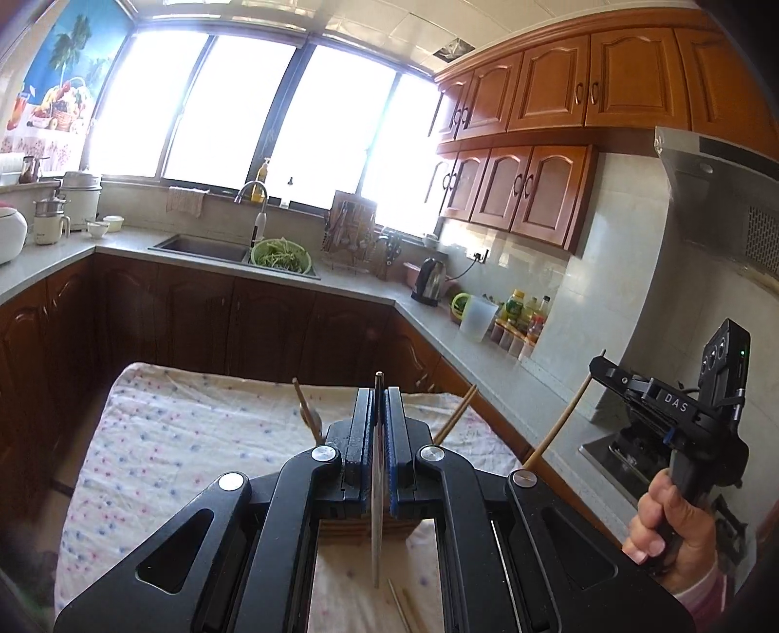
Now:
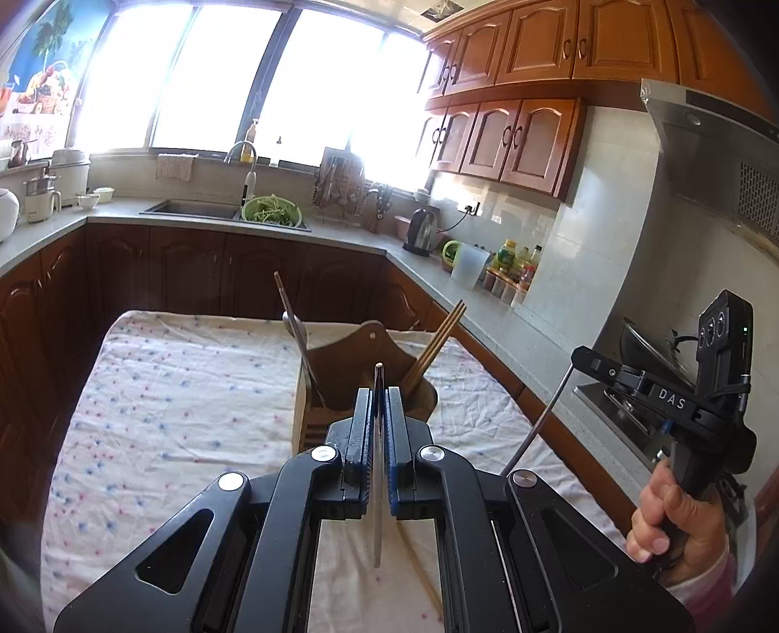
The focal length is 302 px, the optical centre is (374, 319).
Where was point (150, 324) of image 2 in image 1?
[158, 379]
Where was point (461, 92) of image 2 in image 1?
[473, 137]
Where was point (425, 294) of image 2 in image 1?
[433, 349]
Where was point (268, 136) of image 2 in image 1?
[279, 177]
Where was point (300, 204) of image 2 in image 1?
[310, 248]
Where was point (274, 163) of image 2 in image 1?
[284, 204]
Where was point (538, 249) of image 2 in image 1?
[547, 299]
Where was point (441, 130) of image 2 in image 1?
[451, 176]
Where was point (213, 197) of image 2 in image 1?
[223, 236]
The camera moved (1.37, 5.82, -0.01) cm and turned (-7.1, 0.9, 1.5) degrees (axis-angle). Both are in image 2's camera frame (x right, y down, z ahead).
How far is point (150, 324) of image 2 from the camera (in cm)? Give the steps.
Match in image 1: (158, 379)
Lens distortion: too large to triangulate
Depth ≈ 45.5 cm
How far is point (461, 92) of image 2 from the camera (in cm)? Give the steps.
Match in image 1: (473, 137)
Lens distortion: too large to triangulate
Depth ≈ 112.5 cm
